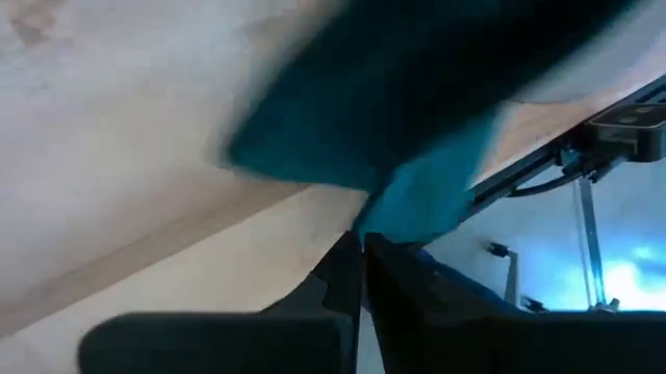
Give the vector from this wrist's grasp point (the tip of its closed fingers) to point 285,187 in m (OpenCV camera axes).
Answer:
(-0.037, -0.021, 0.071)

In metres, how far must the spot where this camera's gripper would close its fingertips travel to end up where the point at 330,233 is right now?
0.087

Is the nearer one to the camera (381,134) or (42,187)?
(42,187)

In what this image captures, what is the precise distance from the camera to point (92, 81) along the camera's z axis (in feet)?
0.461

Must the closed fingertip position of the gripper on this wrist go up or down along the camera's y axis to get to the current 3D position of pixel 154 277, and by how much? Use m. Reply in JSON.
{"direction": "down", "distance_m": 0.024}

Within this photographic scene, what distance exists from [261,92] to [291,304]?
0.131 m

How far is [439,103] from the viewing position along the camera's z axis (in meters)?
0.203

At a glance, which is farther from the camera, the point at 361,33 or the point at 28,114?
the point at 361,33

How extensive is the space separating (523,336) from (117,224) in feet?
0.551

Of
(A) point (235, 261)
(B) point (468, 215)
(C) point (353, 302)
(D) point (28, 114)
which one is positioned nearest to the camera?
(C) point (353, 302)

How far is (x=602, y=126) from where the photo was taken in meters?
0.241

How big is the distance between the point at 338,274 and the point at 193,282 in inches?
4.92

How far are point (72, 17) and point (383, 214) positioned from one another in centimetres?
17.2

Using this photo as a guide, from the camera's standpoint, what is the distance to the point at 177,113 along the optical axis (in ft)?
0.509

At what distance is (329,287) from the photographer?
0.219ft

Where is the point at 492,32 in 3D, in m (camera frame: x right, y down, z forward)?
(0.097, -0.098, 0.207)

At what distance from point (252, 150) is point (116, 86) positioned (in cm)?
6.4

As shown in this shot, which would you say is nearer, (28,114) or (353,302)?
(353,302)

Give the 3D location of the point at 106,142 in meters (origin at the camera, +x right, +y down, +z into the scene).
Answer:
(-0.100, -0.021, 0.146)

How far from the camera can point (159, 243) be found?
161mm

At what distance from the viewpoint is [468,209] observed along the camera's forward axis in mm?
233

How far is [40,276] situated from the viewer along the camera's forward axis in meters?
0.145

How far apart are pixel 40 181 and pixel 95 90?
0.044 meters

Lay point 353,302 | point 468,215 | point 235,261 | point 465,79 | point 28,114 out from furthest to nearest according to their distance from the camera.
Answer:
1. point 468,215
2. point 465,79
3. point 235,261
4. point 28,114
5. point 353,302

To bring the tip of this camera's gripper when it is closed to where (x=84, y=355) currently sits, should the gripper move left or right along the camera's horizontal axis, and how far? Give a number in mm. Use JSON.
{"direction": "left", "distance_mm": 37}

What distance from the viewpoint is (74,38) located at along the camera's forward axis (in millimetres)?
136

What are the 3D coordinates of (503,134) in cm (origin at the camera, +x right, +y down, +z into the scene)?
(11.7, -3.9, 23.4)
